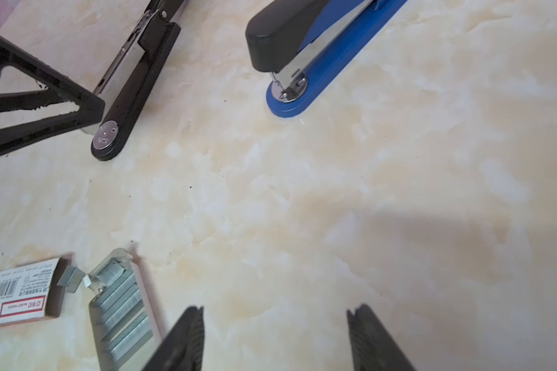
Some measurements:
Measure the sideways offset of the blue stapler from the jaws. Use centimetres. No need to be exact.
=> right: 3 centimeters
What's the depth of the blue stapler in this frame? Use centimetres. No need to be exact.
=> 20 centimeters
To point directly at the blue stapler, which way does the arm need to shift in the wrist camera view, upward or downward?
=> up
